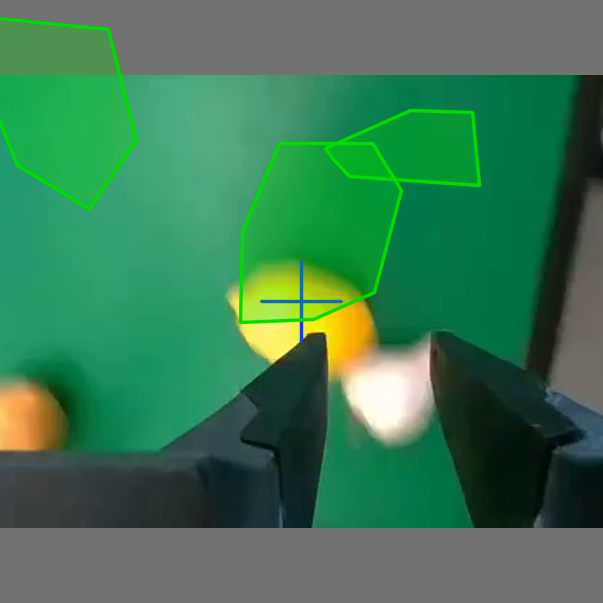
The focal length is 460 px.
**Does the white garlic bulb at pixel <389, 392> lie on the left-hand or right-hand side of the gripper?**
right

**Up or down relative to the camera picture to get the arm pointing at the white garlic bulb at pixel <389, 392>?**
down

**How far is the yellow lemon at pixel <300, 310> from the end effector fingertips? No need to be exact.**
approximately 11 centimetres

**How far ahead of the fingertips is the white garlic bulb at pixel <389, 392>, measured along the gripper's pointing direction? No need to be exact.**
approximately 10 centimetres

